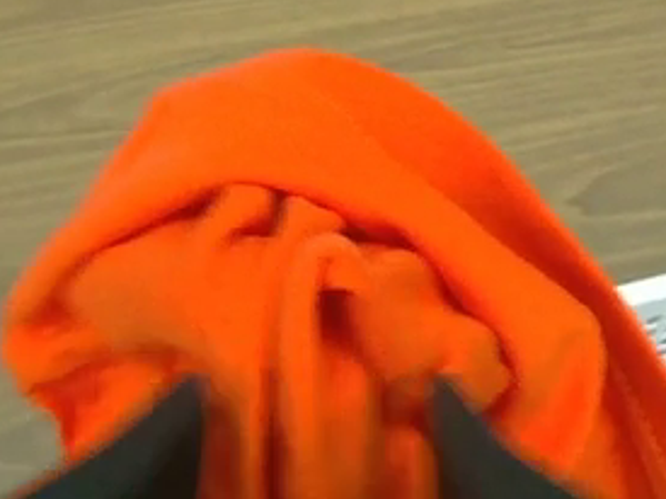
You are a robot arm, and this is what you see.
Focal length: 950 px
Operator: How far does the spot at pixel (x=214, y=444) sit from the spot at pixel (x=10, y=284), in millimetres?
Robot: Approximately 342 mm.
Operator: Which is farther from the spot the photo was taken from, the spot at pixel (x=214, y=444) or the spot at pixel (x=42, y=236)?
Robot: The spot at pixel (x=42, y=236).
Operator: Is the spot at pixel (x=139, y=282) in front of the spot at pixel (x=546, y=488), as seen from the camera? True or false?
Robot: false
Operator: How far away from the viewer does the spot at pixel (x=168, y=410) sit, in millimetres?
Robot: Approximately 125 mm.
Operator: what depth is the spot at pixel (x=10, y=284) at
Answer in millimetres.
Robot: About 456 mm.
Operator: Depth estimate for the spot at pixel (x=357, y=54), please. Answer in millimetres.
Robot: It's 510 mm away.
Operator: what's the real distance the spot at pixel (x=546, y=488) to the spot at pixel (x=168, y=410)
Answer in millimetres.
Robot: Approximately 52 mm.
